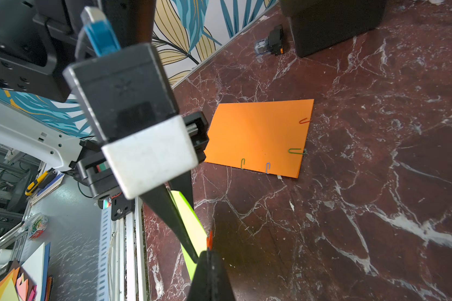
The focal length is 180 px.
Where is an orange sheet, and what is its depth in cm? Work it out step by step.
Location: (255, 132)
Edges: (251, 169), (263, 102)
Apparent size = √((263 − 251)² + (169 − 102)²) = 68 px
True size ≈ 14.5 cm
Distance = focal length × true size / apparent size = 180 × 14.5 / 68 = 38.4 cm
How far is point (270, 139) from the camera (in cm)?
35.0
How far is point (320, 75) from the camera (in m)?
0.356
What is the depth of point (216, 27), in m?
0.597
